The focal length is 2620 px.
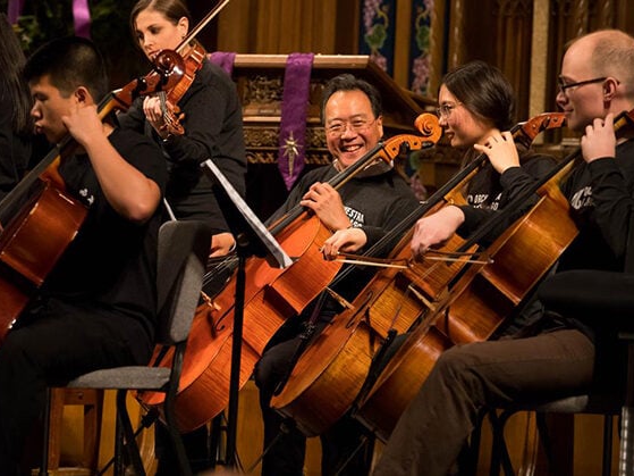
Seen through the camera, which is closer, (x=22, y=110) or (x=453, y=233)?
(x=453, y=233)

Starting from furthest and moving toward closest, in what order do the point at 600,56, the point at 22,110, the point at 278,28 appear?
the point at 278,28 > the point at 22,110 > the point at 600,56

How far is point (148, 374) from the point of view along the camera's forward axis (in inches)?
231

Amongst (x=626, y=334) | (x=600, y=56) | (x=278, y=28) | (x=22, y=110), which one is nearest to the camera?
(x=626, y=334)

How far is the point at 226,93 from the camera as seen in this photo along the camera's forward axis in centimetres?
849

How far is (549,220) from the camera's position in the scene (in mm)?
5827

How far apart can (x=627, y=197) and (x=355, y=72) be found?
4657 millimetres

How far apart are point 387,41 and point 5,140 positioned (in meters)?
4.59

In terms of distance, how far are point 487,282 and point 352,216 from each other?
1.93m

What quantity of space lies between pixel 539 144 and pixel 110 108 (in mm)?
5595

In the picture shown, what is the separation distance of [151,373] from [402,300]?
1.10m

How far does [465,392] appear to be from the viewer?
5.64 m

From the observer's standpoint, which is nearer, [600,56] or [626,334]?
[626,334]

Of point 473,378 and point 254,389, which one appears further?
point 254,389

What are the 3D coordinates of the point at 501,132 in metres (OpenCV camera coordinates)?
(0.53, -0.30, 7.57)

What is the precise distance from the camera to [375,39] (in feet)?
41.7

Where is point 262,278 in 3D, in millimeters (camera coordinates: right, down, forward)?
(-149, 111, 7157)

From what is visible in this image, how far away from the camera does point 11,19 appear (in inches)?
454

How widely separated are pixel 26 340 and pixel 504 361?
104 centimetres

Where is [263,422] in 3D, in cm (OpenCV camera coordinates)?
(-17, 57, 820)

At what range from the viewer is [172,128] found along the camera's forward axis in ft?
22.8

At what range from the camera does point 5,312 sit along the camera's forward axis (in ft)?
18.5

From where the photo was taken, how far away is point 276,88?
10.3 metres
